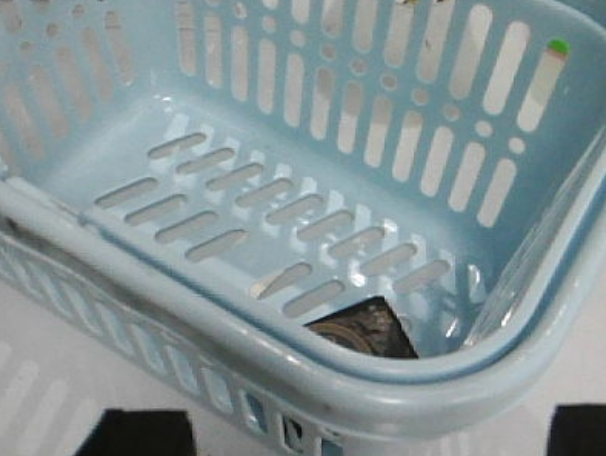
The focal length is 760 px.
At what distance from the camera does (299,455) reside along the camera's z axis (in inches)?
13.90

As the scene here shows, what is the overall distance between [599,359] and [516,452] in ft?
0.253

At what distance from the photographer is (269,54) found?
17.66 inches

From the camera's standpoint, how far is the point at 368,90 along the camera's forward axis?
0.408 m

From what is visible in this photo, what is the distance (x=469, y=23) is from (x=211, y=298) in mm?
205

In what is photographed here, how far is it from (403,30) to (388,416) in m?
0.246

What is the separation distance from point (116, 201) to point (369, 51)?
0.572 feet

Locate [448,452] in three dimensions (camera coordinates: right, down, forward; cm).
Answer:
(7.4, 11.5, 38.0)

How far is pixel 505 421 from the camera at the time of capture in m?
0.391

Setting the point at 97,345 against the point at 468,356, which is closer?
the point at 468,356

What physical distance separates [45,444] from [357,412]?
234 mm

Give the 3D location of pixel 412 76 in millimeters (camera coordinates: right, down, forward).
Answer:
(56, -77, 384)

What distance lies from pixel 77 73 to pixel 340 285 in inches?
7.42

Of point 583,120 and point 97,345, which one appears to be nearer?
point 583,120

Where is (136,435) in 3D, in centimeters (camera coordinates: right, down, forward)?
(-2.2, 2.8, 10.4)

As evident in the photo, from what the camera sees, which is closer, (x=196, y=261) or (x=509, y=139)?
(x=509, y=139)

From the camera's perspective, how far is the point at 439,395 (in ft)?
0.646

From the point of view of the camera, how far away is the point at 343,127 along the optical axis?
442 mm

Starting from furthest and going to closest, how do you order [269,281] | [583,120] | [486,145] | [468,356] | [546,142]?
1. [269,281]
2. [486,145]
3. [546,142]
4. [583,120]
5. [468,356]

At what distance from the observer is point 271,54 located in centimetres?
44.8

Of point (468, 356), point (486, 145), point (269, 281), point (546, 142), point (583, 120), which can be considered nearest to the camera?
point (468, 356)

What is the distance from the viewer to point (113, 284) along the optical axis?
227 millimetres

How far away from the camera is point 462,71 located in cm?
37.1
